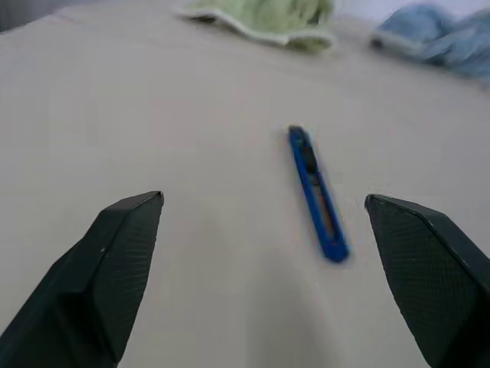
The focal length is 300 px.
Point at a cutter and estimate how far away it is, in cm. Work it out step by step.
Pixel: (318, 192)
Opposite edges: (305, 197), (328, 190)
Size in pixels = √((328 - 305)² + (197 - 190)²) = 24 px
Real size ≈ 1.7 cm
Depth = focal length · real size / size in pixels = 300 · 1.7 / 24 = 21.2 cm
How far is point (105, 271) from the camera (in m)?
0.062
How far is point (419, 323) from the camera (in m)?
0.072
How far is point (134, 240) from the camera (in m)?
0.077
